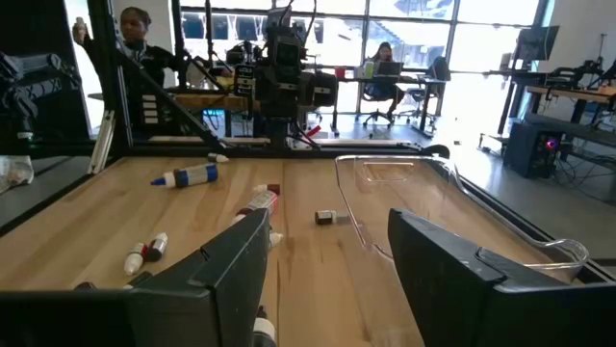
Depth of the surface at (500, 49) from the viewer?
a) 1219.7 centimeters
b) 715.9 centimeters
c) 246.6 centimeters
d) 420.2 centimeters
d)
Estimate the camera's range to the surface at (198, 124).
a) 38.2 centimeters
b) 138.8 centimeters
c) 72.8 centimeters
c)
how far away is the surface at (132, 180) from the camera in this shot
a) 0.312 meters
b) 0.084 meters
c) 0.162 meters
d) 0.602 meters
d)
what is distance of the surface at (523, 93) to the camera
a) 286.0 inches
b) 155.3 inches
b)
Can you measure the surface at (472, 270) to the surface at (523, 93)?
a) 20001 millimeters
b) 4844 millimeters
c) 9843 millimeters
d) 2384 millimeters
b)
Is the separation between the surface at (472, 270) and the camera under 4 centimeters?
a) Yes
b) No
b)
